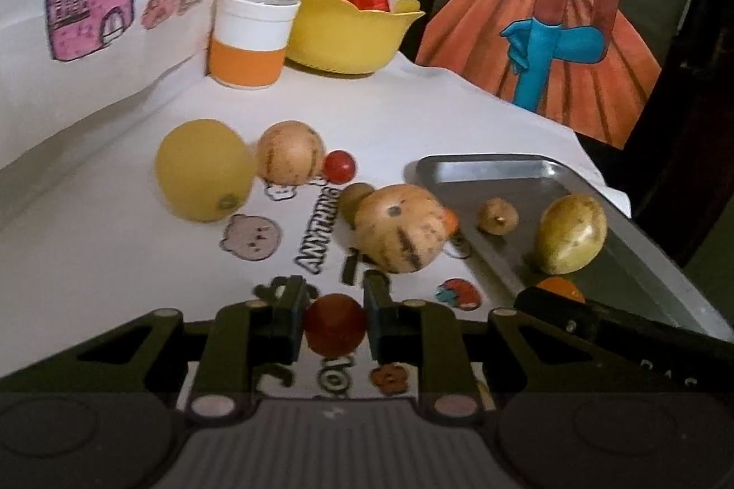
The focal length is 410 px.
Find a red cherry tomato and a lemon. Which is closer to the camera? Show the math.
Red cherry tomato: pixel (338, 170), depth ≈ 29.2 cm
Lemon: pixel (205, 168), depth ≈ 20.9 cm
Depths: 20.9 < 29.2
Answer: lemon
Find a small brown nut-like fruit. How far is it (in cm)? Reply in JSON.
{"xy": [499, 218], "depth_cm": 27.4}
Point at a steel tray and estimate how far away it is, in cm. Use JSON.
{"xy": [632, 276], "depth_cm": 27.4}
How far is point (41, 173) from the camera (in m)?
0.21
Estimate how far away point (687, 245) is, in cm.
68.2
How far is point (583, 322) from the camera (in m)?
0.11
